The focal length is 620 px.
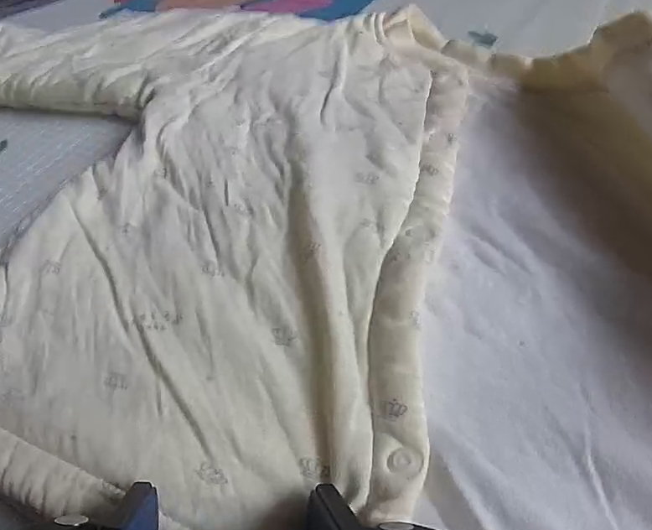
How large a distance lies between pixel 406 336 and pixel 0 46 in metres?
0.361

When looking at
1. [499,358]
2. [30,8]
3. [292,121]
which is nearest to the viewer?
[499,358]

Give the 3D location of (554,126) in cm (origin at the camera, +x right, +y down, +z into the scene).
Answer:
(11.2, -6.9, 28.7)

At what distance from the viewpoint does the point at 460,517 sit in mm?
148

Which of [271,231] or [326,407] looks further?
[271,231]

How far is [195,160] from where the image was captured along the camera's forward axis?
0.791 ft

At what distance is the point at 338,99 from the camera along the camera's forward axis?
0.913 ft

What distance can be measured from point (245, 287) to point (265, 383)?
0.036 meters

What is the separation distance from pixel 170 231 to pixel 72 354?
0.056 meters

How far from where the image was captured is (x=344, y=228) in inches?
8.26

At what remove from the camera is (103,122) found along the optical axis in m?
0.327

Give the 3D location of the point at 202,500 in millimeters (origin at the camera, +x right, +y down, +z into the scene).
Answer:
(-31, 59, 148)

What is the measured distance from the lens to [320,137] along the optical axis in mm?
250

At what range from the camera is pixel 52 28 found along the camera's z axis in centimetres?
48.8

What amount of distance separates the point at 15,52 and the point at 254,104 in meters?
0.215

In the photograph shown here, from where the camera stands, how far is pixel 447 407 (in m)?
0.174

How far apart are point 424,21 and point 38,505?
32.7 centimetres

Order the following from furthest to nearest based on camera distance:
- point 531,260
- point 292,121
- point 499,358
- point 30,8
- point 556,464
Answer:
point 30,8 > point 292,121 > point 531,260 > point 499,358 > point 556,464

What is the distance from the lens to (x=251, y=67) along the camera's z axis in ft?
1.006

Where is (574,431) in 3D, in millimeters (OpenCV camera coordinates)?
(73, 45, 166)

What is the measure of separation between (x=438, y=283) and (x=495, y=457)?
68 millimetres

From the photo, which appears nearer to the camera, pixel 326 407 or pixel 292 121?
pixel 326 407

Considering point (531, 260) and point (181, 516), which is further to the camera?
point (531, 260)
